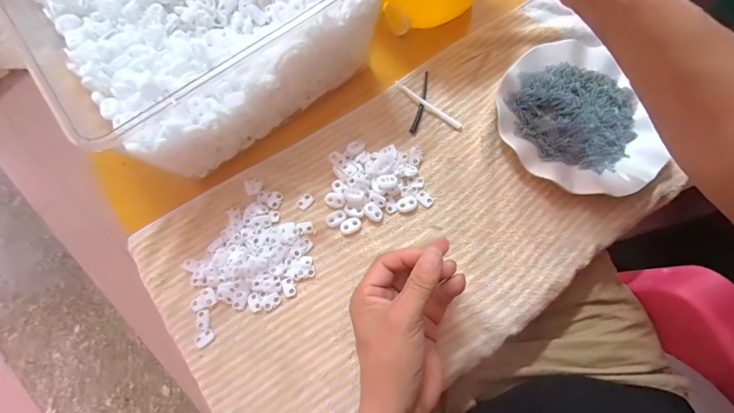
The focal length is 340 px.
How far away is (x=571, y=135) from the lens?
36.8 centimetres

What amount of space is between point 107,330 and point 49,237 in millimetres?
292

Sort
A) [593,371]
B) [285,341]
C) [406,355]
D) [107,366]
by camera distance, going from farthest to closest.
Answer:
[107,366], [593,371], [285,341], [406,355]

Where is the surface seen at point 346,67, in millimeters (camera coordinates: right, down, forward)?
(-23, -159, 384)

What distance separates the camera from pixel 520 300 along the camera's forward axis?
0.33m

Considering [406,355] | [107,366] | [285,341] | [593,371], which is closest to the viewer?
[406,355]

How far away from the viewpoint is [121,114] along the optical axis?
0.28 metres

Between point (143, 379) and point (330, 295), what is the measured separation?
723 mm

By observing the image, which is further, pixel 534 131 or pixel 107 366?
pixel 107 366

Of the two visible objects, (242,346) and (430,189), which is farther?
(430,189)

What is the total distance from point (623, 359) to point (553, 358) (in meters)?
0.07

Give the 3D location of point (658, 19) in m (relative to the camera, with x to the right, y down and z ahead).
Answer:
(0.194, -0.124, 0.222)

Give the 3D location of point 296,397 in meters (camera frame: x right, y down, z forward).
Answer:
(-0.065, 0.175, 0.308)

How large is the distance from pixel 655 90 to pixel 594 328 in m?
0.26

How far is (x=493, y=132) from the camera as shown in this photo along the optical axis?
0.38 metres

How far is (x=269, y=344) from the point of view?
319 mm

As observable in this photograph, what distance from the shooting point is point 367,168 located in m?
0.36

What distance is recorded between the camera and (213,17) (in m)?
0.35

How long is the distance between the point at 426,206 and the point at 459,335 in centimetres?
13.1

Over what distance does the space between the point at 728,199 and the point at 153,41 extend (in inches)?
20.48

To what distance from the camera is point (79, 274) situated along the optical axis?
2.775 ft

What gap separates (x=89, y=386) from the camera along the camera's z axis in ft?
2.47
